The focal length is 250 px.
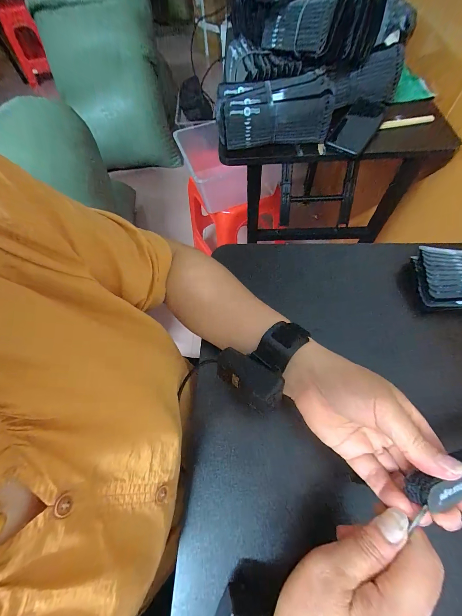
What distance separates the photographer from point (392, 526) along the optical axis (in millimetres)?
169

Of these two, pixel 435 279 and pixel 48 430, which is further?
pixel 435 279

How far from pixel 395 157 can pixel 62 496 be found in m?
0.769

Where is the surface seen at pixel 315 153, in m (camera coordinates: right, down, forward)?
(0.178, -0.325, 0.525)

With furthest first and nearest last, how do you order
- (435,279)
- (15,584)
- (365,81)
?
(365,81)
(435,279)
(15,584)

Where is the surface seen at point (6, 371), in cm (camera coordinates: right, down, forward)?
(-12.9, 3.7, 14.4)

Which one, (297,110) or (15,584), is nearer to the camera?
(15,584)

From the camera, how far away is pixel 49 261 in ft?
0.581

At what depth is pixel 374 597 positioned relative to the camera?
146 millimetres

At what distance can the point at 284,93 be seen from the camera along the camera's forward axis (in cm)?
45.2

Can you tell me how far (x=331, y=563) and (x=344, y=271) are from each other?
350 millimetres

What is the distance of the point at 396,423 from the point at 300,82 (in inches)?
21.92

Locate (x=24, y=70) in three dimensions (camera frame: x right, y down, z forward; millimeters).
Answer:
(-1437, -1652, 1739)

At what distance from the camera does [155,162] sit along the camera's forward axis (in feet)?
5.353

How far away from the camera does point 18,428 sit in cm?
15.3

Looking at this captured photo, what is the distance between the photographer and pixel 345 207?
67.7 centimetres

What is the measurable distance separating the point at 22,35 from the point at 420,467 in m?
2.794

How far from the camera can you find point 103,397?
0.623 ft

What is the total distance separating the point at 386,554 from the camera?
6.39 inches

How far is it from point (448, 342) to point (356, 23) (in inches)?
22.81

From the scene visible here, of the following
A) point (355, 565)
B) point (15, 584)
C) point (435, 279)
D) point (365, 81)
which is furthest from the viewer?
point (365, 81)

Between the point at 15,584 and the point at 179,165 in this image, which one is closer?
the point at 15,584
